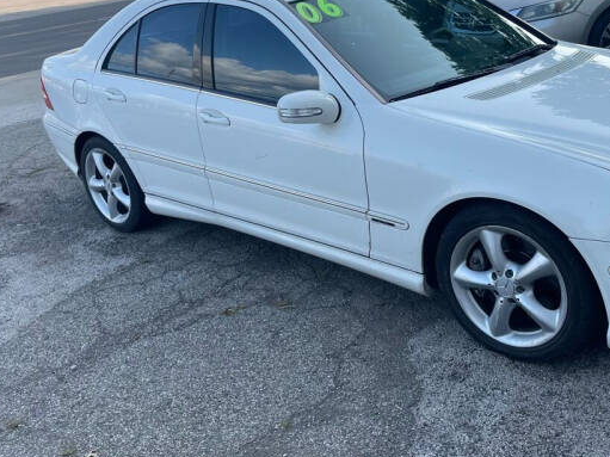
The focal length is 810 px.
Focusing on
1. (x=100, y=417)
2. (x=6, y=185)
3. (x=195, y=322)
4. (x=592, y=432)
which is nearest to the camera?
(x=592, y=432)

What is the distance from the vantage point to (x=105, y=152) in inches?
212

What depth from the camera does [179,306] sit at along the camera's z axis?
14.7 ft

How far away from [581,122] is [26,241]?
3968 millimetres

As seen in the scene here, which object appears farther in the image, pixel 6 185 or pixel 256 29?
pixel 6 185

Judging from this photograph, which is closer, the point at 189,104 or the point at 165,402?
the point at 165,402

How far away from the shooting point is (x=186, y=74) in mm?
4543

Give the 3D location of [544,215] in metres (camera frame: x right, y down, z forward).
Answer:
(0.91, -0.05, 3.00)

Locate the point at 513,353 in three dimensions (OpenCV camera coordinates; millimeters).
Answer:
(889, 534, 3404)

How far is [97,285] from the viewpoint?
488cm

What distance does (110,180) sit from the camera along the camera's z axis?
17.9 ft

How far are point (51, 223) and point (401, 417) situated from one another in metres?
3.63

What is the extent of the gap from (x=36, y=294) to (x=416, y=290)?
2406mm

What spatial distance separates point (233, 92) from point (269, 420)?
1752 millimetres

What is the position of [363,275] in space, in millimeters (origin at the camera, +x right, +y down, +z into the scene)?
(327, 259, 4505)

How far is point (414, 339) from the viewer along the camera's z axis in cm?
377

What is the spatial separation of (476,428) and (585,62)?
2073mm

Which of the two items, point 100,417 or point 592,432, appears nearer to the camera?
point 592,432

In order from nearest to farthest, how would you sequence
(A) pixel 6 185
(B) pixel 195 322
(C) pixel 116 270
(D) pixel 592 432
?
(D) pixel 592 432 < (B) pixel 195 322 < (C) pixel 116 270 < (A) pixel 6 185

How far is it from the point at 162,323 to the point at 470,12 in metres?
2.41

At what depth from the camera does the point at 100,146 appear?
5374 mm

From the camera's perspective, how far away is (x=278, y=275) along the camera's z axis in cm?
465

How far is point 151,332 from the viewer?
13.9 ft
